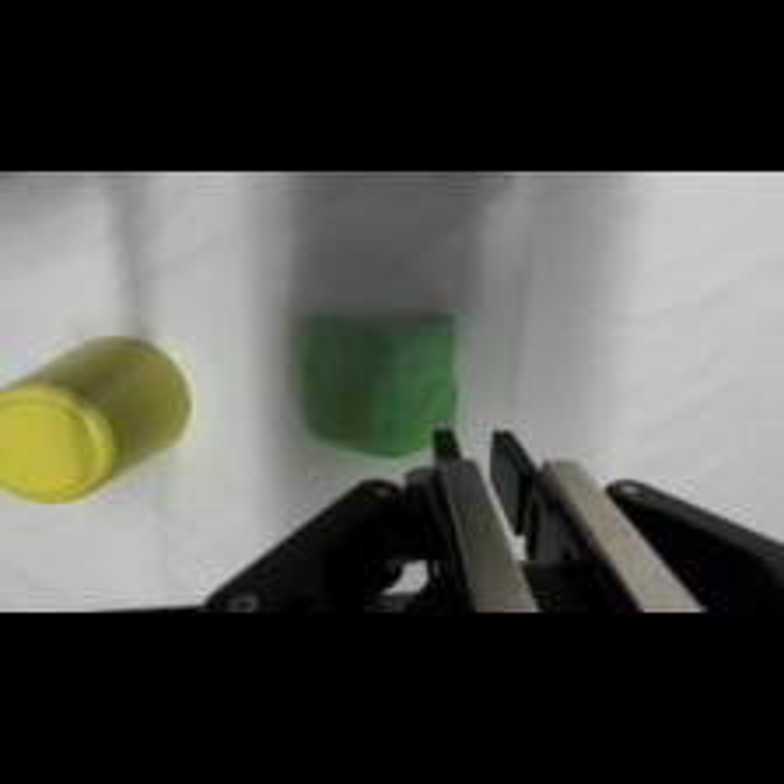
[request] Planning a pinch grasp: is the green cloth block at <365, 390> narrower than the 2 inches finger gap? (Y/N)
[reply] N
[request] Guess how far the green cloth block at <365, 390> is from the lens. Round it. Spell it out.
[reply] ten inches
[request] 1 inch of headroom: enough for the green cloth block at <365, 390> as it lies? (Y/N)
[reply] N
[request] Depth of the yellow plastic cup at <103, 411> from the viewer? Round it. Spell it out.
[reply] eight inches
